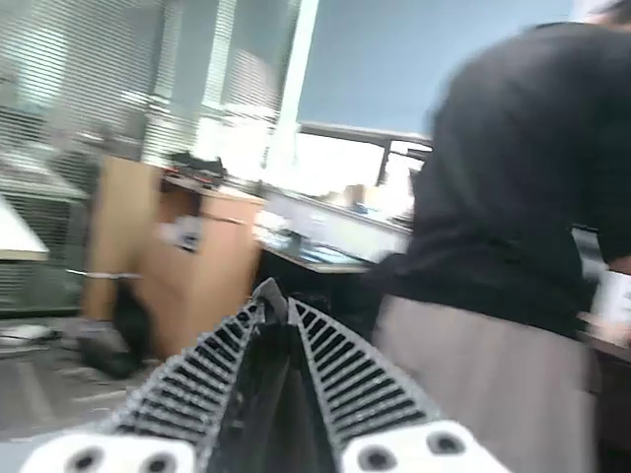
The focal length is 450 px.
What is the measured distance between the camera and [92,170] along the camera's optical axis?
80.94 inches

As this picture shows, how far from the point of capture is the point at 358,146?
255.0 centimetres

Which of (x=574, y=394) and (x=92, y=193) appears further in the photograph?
(x=92, y=193)

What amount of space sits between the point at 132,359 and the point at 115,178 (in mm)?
754

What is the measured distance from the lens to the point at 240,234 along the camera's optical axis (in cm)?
185.5

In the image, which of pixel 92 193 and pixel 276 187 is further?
pixel 276 187

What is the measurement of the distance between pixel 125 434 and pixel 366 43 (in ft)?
8.985

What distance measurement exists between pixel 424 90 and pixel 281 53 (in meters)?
0.976

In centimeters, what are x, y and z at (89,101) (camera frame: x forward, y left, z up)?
(200.4, 98.3, 57.2)

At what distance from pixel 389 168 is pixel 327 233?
489mm

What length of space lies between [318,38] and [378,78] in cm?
54.7

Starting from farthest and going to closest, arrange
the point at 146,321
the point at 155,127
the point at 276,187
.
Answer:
the point at 276,187
the point at 155,127
the point at 146,321

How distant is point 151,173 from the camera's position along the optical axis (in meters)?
1.995

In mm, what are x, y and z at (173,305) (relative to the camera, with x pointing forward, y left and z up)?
(1834, 560, -310)

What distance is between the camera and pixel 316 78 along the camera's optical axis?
109.11 inches

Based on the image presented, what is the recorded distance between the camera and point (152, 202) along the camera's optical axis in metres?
2.026

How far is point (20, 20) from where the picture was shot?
1.766 metres

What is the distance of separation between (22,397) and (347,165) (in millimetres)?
1862

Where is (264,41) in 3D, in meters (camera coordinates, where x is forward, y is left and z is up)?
(2.683, 0.270, 1.127)

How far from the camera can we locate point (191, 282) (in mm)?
1754

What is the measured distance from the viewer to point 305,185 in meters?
2.788

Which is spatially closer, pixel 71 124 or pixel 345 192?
pixel 71 124

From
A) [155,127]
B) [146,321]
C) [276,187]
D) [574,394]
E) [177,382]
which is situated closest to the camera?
[177,382]
